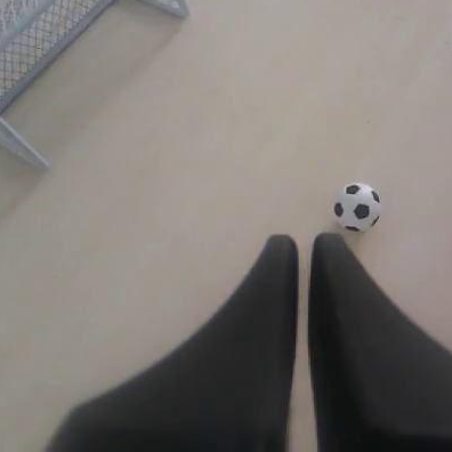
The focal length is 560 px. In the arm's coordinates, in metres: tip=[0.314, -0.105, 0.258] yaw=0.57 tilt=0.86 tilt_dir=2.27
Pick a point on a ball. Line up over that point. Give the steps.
Ball: pixel (357, 207)
Spot straight below the gripper: (371, 407)
Error right in the image ≈ -0.001 m
Error up in the image ≈ 0.124 m
Image right, in the arm's axes = (cos(yaw), sin(yaw)) = (cos(0.57), sin(0.57)) = (0.842, 0.540)
Image up, in the arm's axes = (-sin(yaw), cos(yaw)) = (-0.540, 0.842)
Move = error right × image right + error up × image up = -0.001 × (0.842, 0.540) + 0.124 × (-0.540, 0.842) = (-0.068, 0.104) m
New position = tip + move = (0.314, -0.105) + (-0.068, 0.104) = (0.246, -0.001) m
Length of the move = √((-0.068)² + 0.104²) = 0.124 m
Lined up to begin with (within 0.02 m)? 0.124 ≥ 0.02, so no
